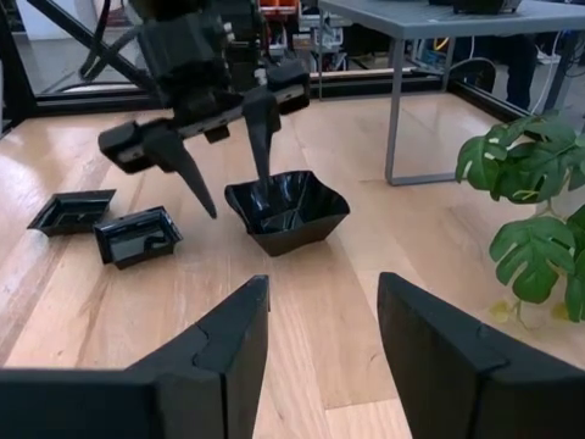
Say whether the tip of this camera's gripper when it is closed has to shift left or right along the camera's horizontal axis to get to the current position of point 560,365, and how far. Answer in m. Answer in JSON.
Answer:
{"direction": "right", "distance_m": 0.034}

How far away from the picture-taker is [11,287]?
0.291 meters

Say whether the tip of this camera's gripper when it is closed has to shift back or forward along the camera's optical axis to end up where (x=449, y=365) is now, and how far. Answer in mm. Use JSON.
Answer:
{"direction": "back", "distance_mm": 41}

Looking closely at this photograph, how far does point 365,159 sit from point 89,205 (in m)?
0.307

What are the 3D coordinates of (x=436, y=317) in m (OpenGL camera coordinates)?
(0.028, -0.019, -0.077)

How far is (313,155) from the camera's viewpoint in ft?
1.600

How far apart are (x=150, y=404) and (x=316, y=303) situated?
0.817ft

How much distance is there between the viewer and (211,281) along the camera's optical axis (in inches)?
11.75

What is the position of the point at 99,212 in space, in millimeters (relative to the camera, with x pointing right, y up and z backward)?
(-180, 6, -361)

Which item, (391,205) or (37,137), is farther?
(37,137)

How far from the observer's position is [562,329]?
0.257 metres

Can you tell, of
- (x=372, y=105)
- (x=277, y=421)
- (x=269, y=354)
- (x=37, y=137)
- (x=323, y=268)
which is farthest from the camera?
(x=372, y=105)

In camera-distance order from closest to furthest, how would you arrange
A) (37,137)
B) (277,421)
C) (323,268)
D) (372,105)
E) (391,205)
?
(277,421)
(323,268)
(391,205)
(37,137)
(372,105)

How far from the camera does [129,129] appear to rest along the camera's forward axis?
0.313 meters

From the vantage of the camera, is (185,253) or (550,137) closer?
(550,137)

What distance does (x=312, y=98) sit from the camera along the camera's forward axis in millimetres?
681

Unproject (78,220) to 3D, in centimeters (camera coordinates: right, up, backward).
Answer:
(-19.4, -0.1, -35.0)

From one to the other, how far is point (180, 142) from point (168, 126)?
0.058ft

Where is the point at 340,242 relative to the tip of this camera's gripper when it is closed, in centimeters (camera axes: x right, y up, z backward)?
(3.4, 0.0, -23.0)

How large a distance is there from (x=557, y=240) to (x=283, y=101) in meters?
0.235

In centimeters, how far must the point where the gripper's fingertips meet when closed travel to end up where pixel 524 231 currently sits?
18.4

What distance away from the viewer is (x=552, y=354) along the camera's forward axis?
0.792 ft

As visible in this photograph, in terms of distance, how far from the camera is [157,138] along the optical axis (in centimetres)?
31.0

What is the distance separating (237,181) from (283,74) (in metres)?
0.148

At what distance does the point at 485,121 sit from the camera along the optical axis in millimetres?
579

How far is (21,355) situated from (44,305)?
0.144 feet

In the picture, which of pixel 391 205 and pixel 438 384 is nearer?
pixel 438 384
